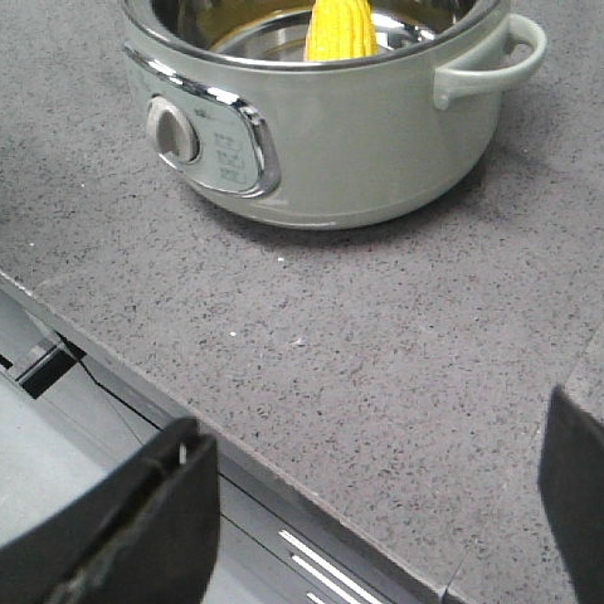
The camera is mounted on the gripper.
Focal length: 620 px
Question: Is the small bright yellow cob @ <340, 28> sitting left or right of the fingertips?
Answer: left

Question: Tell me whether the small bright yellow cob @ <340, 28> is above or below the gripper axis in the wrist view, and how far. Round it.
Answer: 9 centimetres up

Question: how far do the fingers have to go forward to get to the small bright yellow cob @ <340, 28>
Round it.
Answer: 35 centimetres

